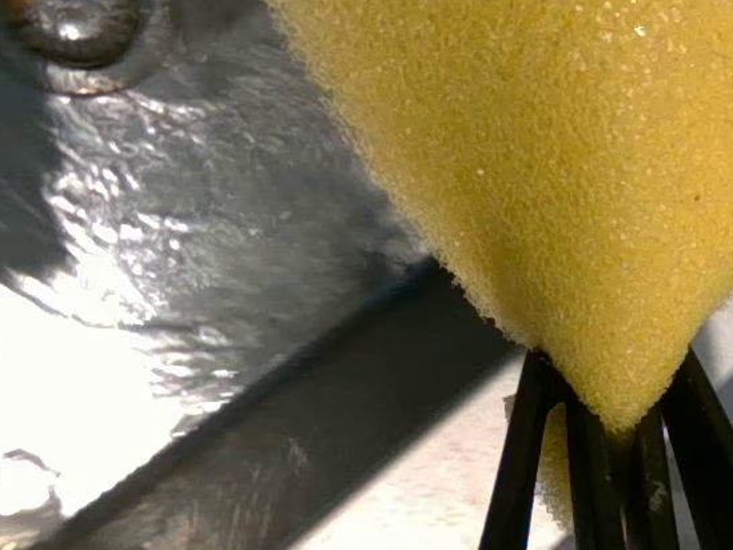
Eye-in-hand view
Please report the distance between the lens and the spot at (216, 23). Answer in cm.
Roughly 63.4 cm.
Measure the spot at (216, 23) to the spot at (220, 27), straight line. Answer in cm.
0.4 cm or so.
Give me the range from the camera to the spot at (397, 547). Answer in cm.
It's 41.5 cm away.
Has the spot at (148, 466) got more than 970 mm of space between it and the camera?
No
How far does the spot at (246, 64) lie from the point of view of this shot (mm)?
Roughly 635 mm.
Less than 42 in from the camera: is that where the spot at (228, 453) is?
Yes
